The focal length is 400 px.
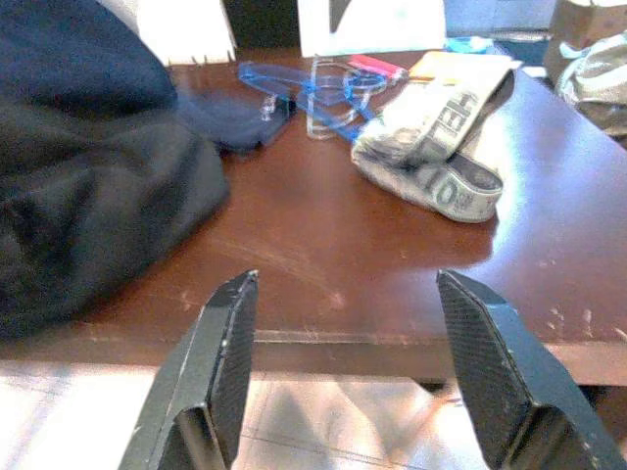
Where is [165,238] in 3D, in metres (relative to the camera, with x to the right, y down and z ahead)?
(-0.113, 0.005, 0.311)

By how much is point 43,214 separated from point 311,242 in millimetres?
189

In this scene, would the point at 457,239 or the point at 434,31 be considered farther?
the point at 434,31

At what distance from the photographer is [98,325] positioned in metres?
0.272

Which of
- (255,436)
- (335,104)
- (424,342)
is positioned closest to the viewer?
(424,342)

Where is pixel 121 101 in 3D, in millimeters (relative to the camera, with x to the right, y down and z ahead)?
(-169, -117, 359)

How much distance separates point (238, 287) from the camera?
0.102 meters

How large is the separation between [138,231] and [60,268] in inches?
2.15

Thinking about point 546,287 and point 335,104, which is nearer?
point 546,287

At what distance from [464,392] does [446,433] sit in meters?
0.885

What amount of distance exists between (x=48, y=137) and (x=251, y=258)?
17.5cm

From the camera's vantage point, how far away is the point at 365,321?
25.9cm

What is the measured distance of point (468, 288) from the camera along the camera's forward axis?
9.9 centimetres

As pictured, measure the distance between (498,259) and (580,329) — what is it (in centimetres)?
6.9

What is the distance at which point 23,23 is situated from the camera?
1.034ft

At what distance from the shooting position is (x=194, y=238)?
1.117 feet

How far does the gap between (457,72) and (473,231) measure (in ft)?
1.348

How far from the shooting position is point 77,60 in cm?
33.7

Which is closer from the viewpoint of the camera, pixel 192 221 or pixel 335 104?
pixel 192 221

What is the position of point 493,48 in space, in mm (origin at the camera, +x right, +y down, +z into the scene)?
(329, -331, 716)

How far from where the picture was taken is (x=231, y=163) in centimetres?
44.5

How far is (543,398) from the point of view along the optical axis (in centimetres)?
6.8

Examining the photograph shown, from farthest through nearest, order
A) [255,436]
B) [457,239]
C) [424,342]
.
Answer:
[255,436] → [457,239] → [424,342]
